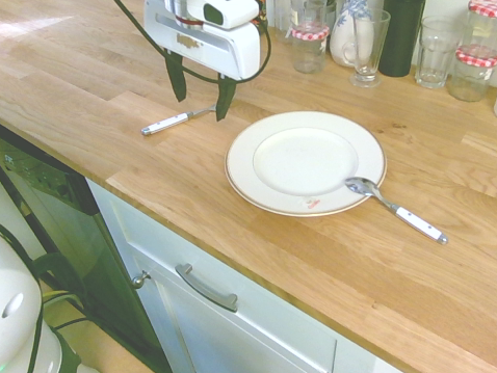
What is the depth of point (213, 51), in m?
0.575
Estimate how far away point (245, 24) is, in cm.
54.8
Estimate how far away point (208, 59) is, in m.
0.588
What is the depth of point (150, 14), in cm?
60.9
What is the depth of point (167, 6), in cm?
54.7
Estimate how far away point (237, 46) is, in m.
0.537
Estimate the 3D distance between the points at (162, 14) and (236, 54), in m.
0.143
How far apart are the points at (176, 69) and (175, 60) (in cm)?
1.4
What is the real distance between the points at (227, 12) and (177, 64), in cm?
16.9
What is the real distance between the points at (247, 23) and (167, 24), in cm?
13.3
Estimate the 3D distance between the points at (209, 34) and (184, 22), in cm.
3.6
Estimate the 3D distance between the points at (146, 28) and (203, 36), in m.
0.117
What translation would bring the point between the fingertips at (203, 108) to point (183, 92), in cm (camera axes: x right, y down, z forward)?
-3.4, -2.6, 0.4
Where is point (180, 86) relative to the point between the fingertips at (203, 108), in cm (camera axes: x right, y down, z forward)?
-3.5, -3.5, -0.9
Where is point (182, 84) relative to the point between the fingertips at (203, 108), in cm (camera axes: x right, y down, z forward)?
-3.2, -3.9, -0.7
